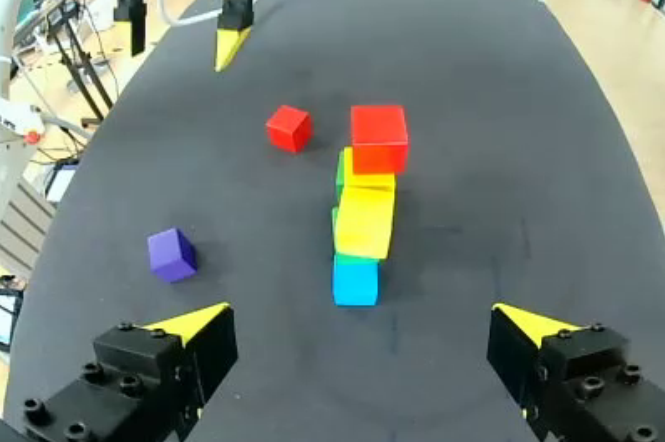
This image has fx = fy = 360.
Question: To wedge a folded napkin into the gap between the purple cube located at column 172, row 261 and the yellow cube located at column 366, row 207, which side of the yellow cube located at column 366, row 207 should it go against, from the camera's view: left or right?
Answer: Left.

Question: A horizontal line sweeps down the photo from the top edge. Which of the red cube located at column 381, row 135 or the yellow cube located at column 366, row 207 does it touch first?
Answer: The red cube.

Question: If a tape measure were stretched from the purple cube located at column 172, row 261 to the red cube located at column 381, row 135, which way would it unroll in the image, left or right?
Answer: Right.

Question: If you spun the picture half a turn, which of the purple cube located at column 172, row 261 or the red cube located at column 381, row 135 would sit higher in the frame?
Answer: The purple cube.

